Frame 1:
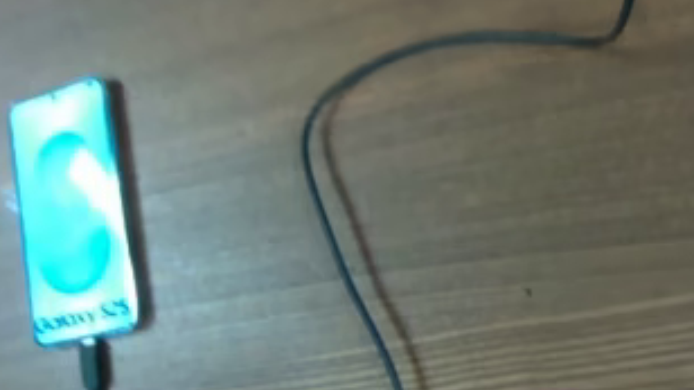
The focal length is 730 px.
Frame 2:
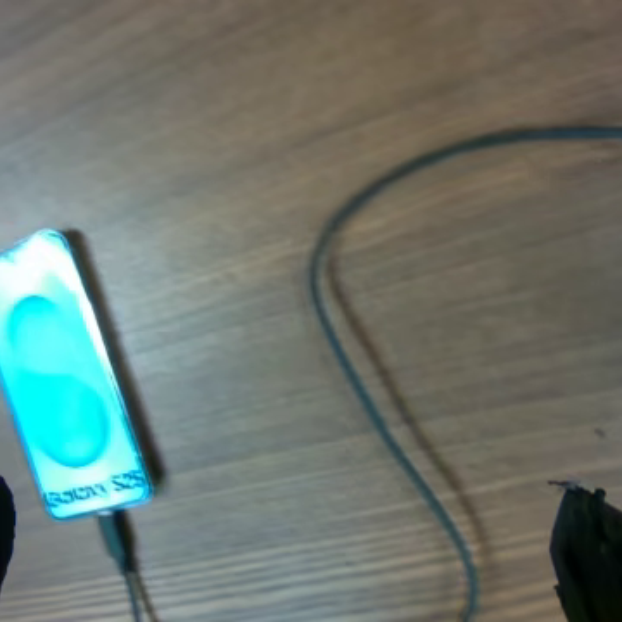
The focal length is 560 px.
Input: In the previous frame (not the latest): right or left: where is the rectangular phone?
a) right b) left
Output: b
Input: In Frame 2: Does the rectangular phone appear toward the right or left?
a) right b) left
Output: b
